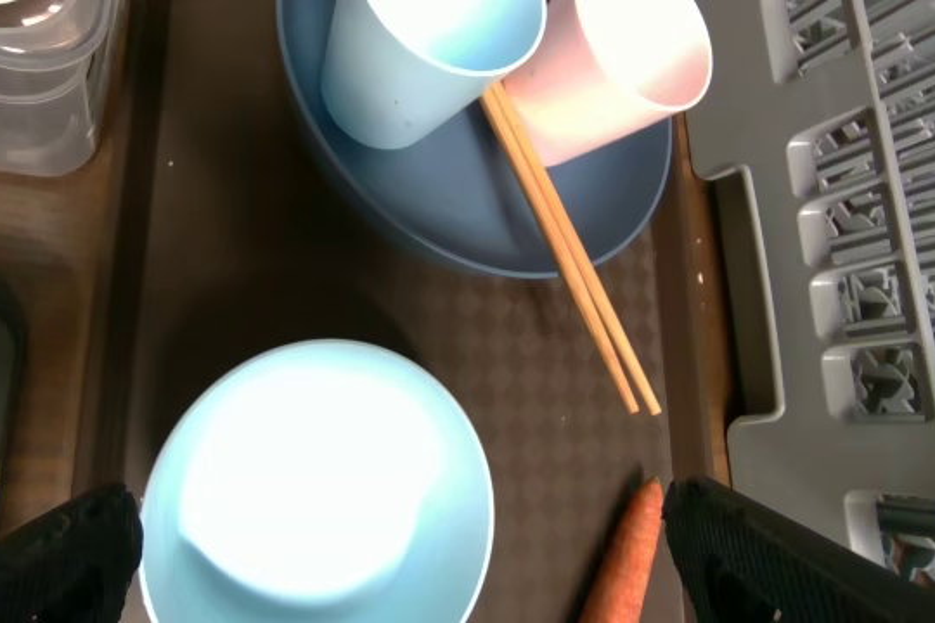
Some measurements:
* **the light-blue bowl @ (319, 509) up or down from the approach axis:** Down.
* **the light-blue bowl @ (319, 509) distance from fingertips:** 14 centimeters.
